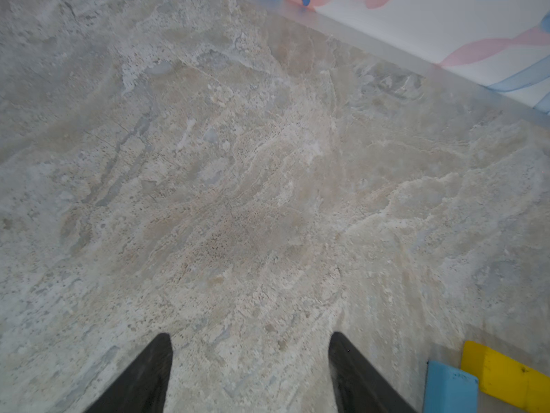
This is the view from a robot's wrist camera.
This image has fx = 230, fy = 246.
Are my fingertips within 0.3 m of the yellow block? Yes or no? Yes.
